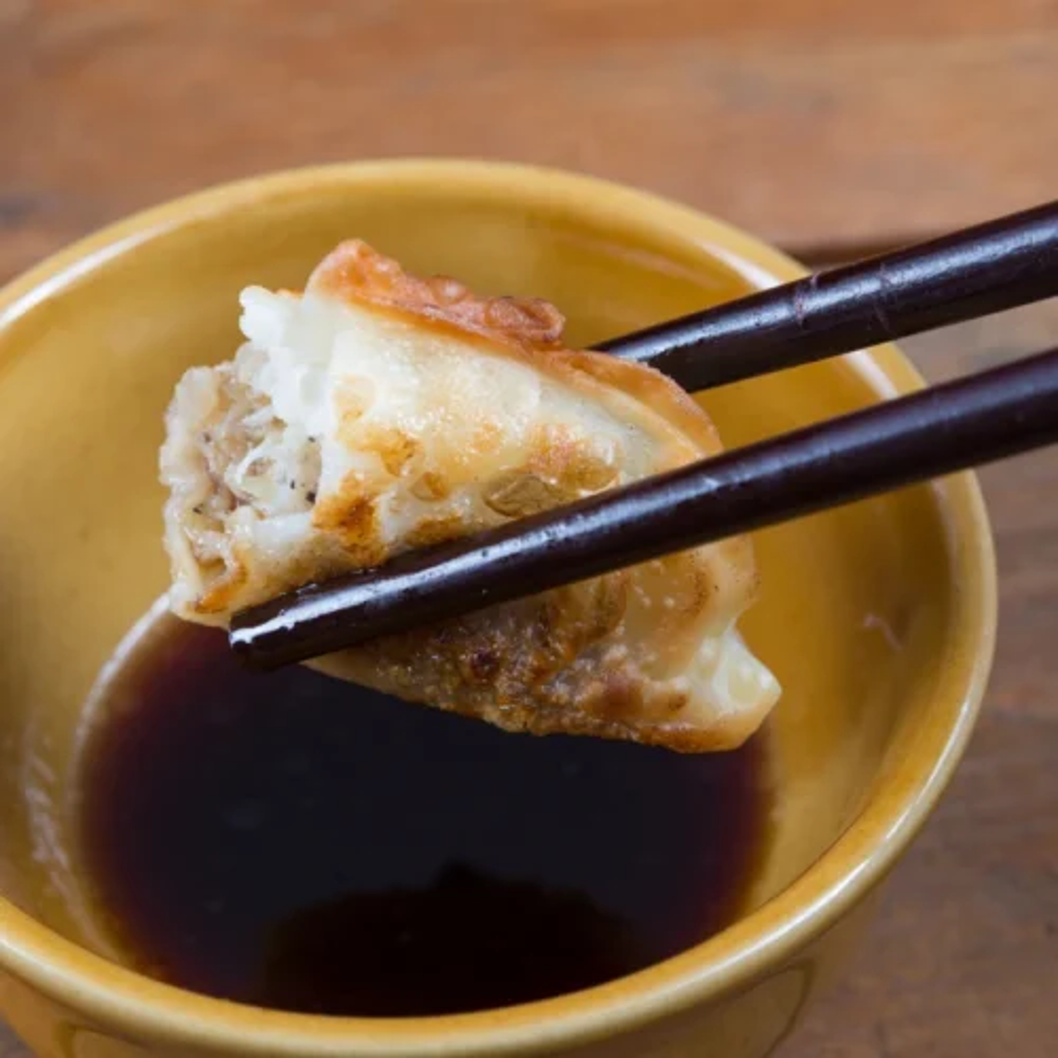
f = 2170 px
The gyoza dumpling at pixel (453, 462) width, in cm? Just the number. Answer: 3.7
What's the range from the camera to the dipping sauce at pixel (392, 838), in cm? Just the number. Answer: 22.7
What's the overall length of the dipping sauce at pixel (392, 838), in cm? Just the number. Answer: 7.0
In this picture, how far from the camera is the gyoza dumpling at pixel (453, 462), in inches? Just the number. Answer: 7.3
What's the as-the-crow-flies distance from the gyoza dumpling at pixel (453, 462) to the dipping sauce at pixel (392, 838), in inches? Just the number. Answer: 2.2
